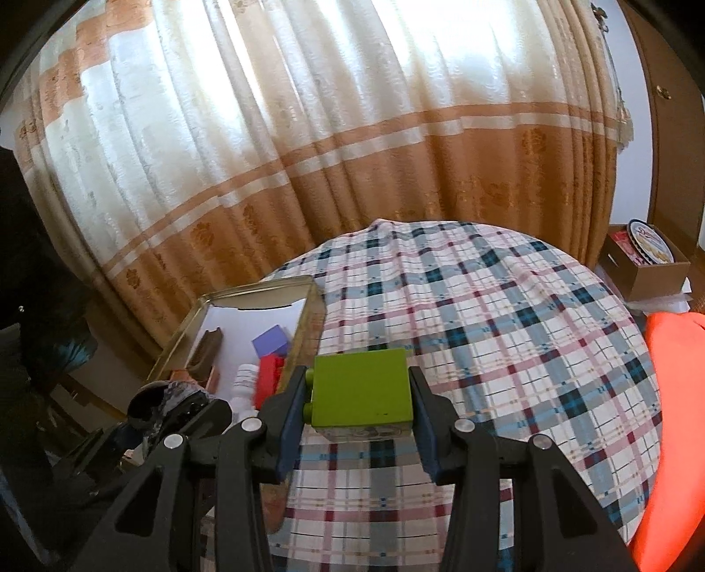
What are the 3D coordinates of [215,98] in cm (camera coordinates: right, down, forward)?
(-33.0, -48.2, 43.5)

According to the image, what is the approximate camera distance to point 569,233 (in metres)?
0.576

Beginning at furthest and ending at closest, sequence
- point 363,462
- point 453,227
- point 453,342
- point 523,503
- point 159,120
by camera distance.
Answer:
point 159,120, point 453,227, point 453,342, point 363,462, point 523,503

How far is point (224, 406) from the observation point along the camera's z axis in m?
0.144

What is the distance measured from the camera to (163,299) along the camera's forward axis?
829 mm

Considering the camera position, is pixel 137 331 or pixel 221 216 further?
pixel 137 331

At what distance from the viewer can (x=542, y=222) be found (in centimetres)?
65.1

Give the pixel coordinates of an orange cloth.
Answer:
[674,396]

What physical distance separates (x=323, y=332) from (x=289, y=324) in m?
0.047

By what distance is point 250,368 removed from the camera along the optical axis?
247 mm

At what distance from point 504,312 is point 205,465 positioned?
0.284 metres

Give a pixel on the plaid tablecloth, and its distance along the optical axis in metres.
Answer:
(507,335), 0.236 metres

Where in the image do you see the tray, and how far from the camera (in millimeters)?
(309, 308), 290 millimeters

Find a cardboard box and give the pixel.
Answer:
(648, 260)

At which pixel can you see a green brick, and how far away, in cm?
[361, 398], 9.5 cm

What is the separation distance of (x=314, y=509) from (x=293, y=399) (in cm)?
14.8

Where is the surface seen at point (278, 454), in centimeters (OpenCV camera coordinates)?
(-2.2, 4.4, 6.7)

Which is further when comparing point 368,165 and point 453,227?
point 368,165

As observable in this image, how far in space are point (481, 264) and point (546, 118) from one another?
1.766 ft

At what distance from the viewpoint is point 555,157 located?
0.484m

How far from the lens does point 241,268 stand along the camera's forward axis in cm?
79.2

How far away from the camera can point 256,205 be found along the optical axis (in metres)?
0.624
